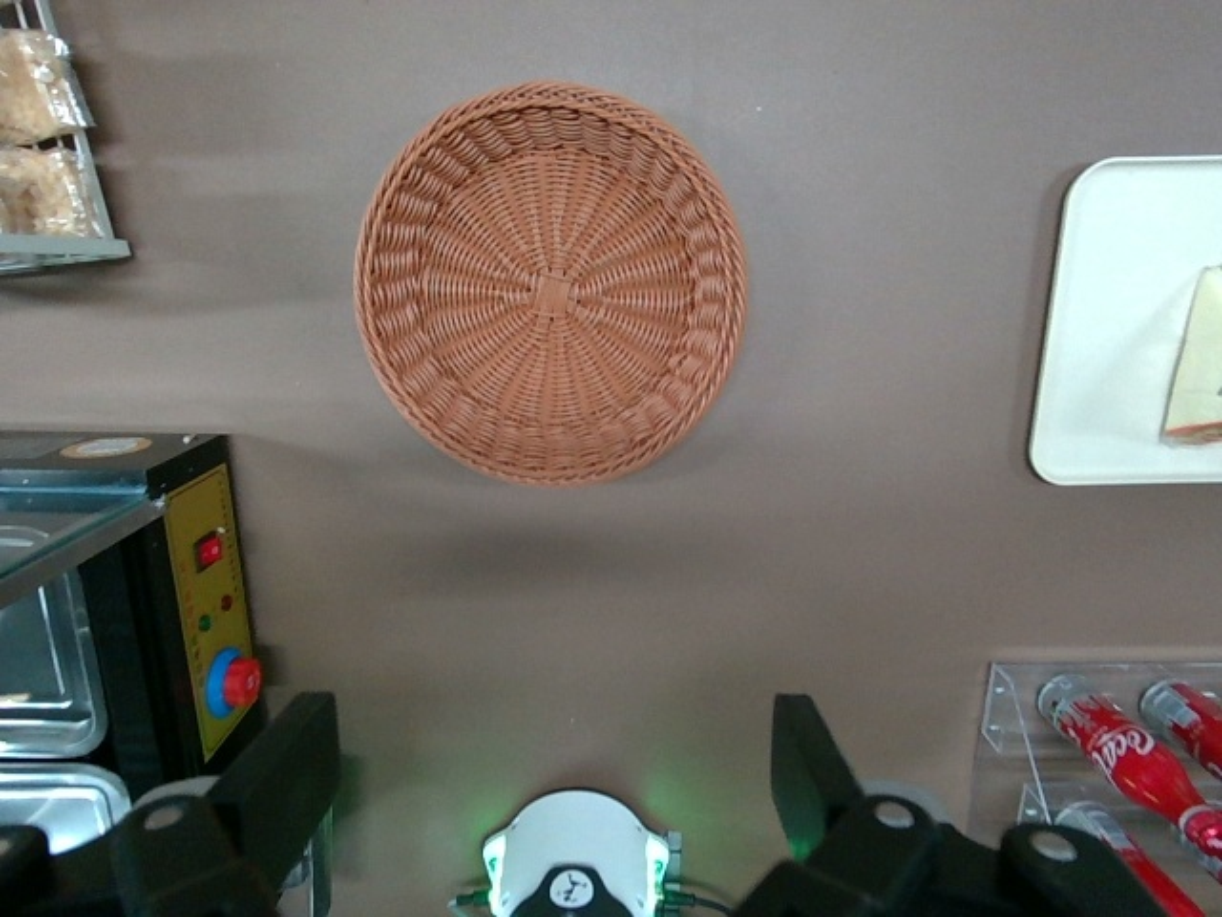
The basket has a width of 0.288 m.
The segment joining the basket @ (x=554, y=276) and the tray @ (x=1142, y=218) has a length of 0.472 m.
The range from the camera to the basket is 0.587 m.
